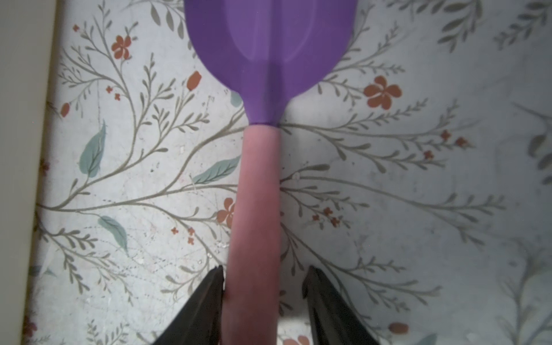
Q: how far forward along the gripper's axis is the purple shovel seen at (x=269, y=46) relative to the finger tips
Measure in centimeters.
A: Approximately 4.5 cm.
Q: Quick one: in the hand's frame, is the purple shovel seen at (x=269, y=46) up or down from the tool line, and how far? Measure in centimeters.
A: 9.6 cm up.
